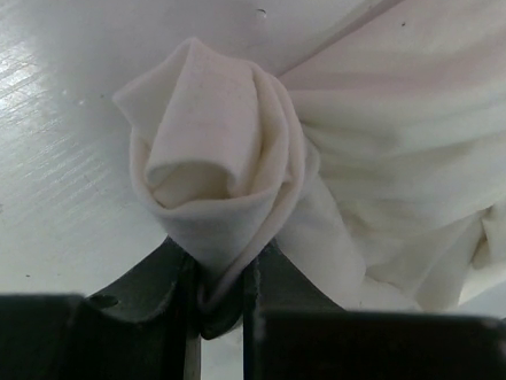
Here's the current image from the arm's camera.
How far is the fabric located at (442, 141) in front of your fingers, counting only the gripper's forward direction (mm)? 19 millimeters
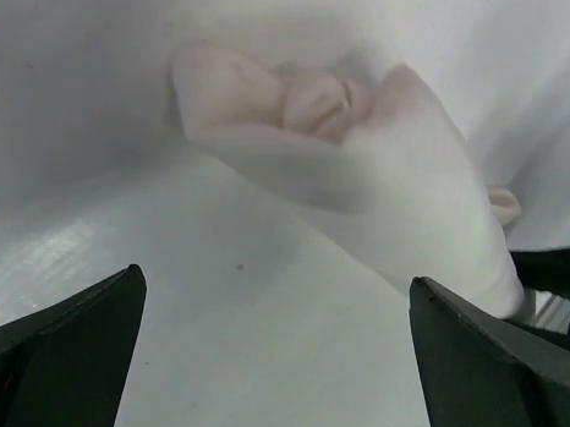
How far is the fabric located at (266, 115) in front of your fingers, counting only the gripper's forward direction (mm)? 75 millimeters
